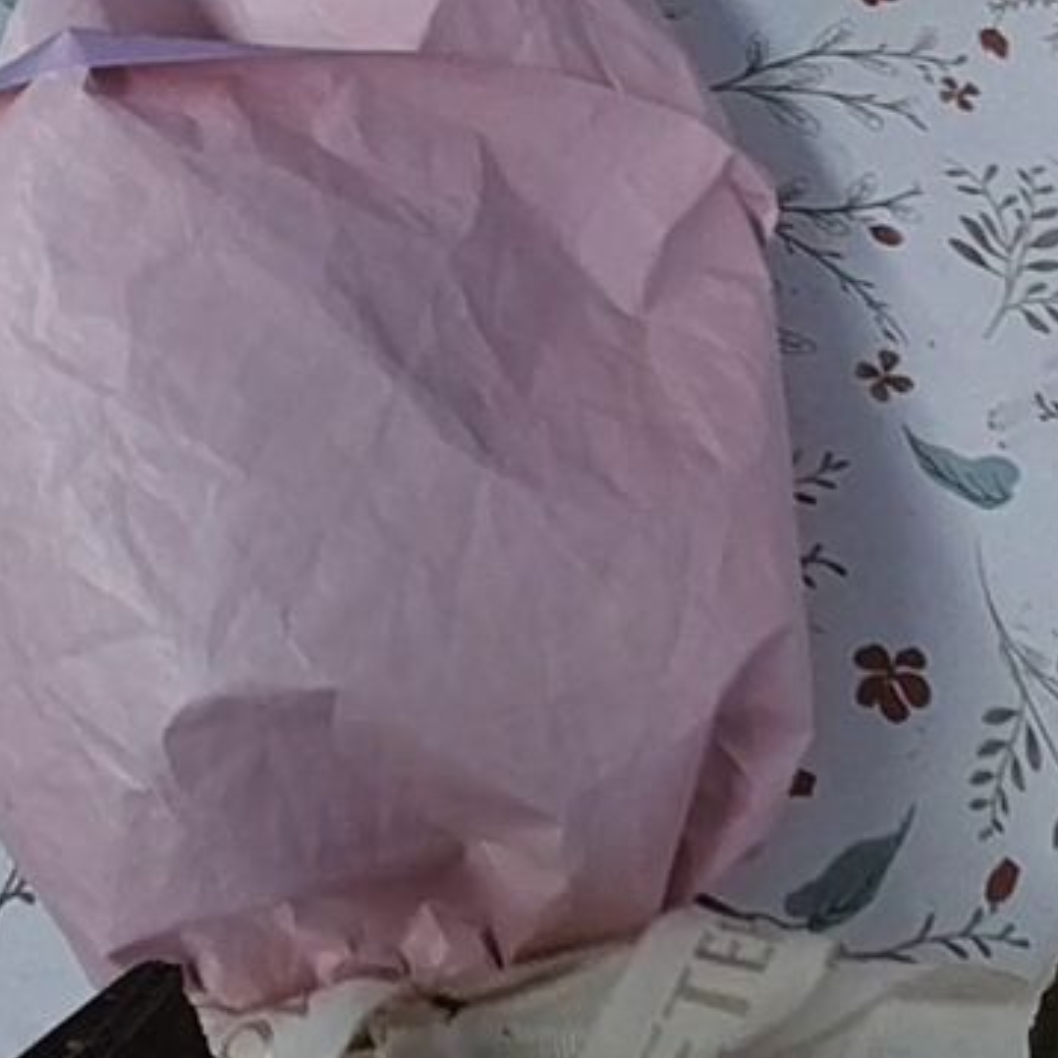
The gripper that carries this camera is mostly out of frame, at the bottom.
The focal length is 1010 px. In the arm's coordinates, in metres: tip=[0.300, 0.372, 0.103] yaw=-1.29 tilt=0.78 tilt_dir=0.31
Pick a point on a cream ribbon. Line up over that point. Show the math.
Cream ribbon: pixel (717, 1024)
Where the gripper would land: (626, 1000)
Offset right in the picture ≈ 0.011 m
Offset up in the picture ≈ -0.003 m
Picture right, in the arm's axes = (cos(yaw), sin(yaw)) = (cos(-1.29), sin(-1.29)) = (0.277, -0.961)
Picture up, in the arm's axes = (-sin(yaw), cos(yaw)) = (0.961, 0.277)
Move = offset right × picture right + offset up × picture up = 0.011 × (0.277, -0.961) + (-0.003) × (0.961, 0.277) = (0.000, -0.011) m
Target = tip + move = (0.300, 0.372) + (0.000, -0.011) = (0.300, 0.361) m
Distance to move = √(0.000² + (-0.011)²) = 0.011 m
Lined up already (within 0.02 m)? 0.011 < 0.02, so yes
